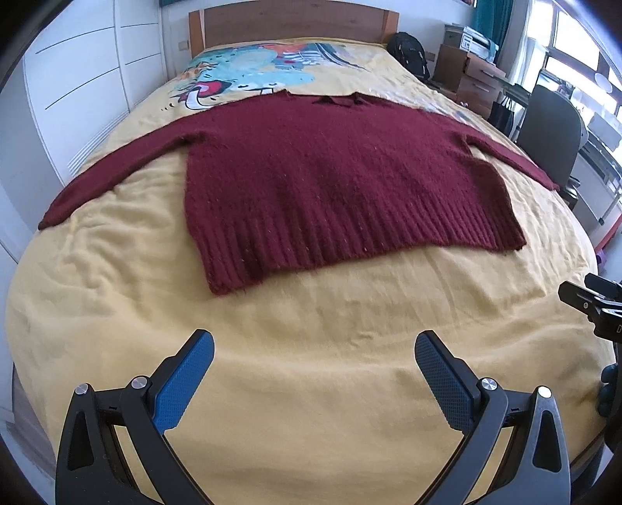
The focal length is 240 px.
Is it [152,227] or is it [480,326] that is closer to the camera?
[480,326]

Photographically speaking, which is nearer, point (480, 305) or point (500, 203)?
point (480, 305)

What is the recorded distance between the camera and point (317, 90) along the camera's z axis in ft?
1.703

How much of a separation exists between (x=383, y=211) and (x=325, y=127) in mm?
198

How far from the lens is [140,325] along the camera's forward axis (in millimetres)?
179

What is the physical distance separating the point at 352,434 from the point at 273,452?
0.061 metres

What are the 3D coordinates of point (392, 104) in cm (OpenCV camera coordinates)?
(18.8, -36.8, 44.5)

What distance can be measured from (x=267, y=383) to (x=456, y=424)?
5.51 inches

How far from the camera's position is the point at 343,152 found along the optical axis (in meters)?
0.300

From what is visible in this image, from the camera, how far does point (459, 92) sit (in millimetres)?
1168

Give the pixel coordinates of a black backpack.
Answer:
(408,54)

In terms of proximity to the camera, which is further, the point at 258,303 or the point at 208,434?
the point at 258,303

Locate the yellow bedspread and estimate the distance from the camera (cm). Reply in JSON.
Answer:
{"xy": [311, 349], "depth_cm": 18.3}

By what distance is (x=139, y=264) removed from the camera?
21.6 centimetres

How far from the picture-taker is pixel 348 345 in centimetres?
18.5

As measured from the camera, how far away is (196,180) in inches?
10.55

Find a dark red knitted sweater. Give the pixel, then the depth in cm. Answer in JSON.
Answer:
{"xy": [334, 182], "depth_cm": 26.7}

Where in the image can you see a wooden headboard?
[292,19]

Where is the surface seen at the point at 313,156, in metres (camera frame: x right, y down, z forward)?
(0.003, -0.140, 0.293)

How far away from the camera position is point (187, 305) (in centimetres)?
19.8

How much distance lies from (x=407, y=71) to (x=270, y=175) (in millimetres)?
1395
